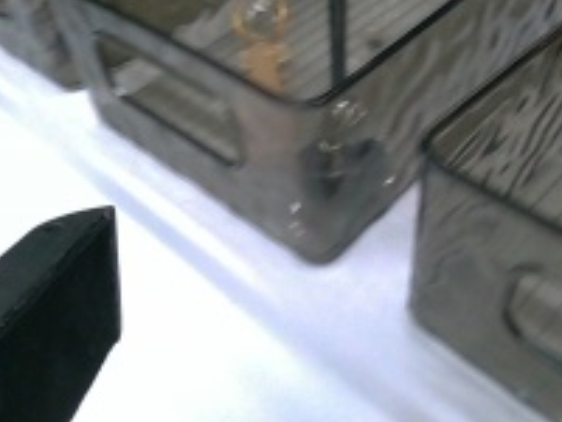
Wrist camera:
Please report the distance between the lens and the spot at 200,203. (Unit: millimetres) Roughly 254 mm from the viewpoint.
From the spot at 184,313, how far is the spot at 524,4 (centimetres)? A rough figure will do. Close to 18 cm.
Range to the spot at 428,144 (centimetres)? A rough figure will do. Around 15 cm.
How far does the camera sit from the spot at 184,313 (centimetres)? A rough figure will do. Approximately 22 cm.
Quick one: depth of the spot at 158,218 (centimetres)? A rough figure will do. It's roughly 25 cm from the lens.
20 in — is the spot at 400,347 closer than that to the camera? Yep.
